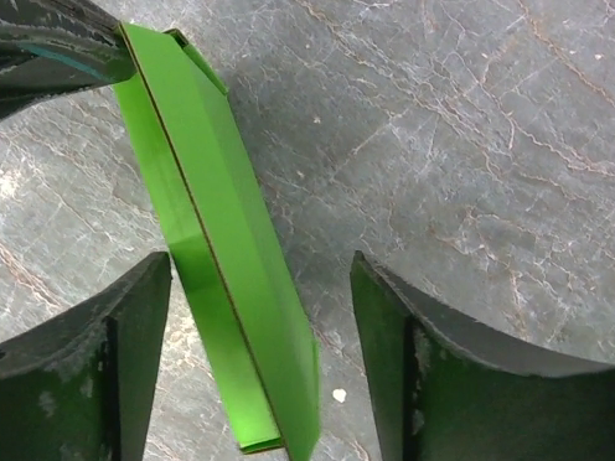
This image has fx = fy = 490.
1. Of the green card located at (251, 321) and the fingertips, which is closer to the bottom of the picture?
the green card located at (251, 321)
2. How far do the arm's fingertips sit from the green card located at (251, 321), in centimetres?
2.2
